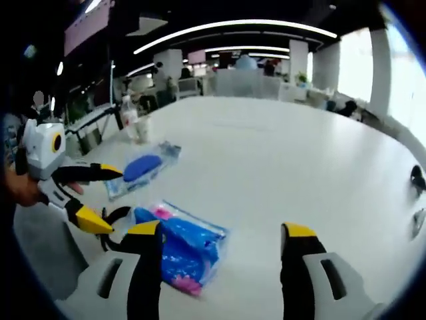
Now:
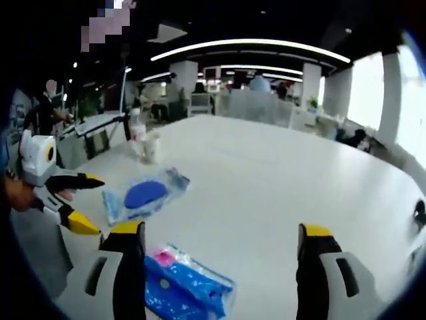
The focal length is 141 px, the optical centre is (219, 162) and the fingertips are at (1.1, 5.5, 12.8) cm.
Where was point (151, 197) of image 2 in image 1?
[147, 167]
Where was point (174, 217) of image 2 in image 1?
[169, 180]
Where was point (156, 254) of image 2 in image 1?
[153, 211]
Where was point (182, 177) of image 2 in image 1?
[173, 147]
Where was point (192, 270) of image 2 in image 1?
[186, 222]
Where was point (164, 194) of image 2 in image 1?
[159, 164]
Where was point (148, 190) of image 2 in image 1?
[144, 163]
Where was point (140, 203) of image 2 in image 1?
[137, 174]
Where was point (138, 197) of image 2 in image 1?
[135, 170]
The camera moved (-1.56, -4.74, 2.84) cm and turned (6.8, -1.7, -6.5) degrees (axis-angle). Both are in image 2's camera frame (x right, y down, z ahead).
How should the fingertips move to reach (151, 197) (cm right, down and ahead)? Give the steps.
In image 1: (147, 167)
Lens distortion: too large to triangulate
Depth: about 28.7 cm
Right of the camera: about -15.4 cm
Down from the camera: about 7.8 cm
Offset = (right, down, depth) - fingertips = (-15.4, 7.8, 28.7) - (1.1, 5.5, 12.8) = (-16.5, 2.3, 15.9) cm
Between the fingers? no
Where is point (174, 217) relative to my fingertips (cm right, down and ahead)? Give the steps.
In image 1: (169, 180)
Lens distortion: too large to triangulate
Depth: about 25.7 cm
Right of the camera: about -8.9 cm
Down from the camera: about 10.9 cm
Offset = (right, down, depth) - fingertips = (-8.9, 10.9, 25.7) - (1.1, 5.5, 12.8) = (-10.0, 5.4, 12.9) cm
Between the fingers? no
